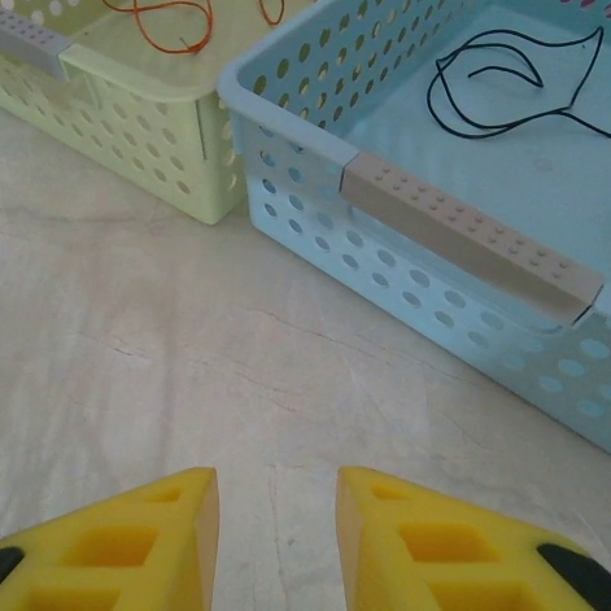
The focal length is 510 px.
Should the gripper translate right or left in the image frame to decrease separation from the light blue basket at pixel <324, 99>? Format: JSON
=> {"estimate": "right"}
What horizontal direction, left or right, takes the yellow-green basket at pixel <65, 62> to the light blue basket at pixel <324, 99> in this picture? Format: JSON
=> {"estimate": "right"}
